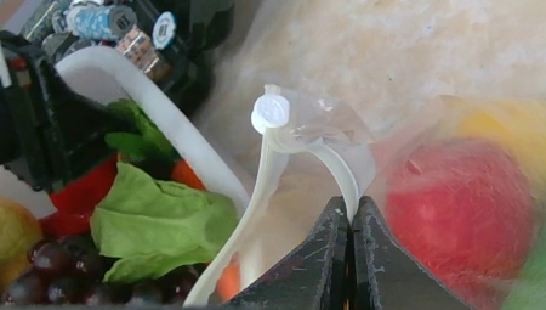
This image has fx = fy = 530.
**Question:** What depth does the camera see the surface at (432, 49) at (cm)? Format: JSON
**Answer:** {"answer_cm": 43.4}

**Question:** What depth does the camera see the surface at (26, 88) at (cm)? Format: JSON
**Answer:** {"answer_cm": 35.4}

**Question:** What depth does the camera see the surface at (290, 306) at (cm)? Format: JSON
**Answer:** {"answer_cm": 7.7}

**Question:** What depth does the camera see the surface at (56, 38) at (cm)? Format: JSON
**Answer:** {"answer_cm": 69.9}

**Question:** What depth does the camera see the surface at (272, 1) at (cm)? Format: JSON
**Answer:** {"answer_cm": 57.6}

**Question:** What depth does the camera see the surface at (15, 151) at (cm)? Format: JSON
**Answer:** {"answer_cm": 37.5}

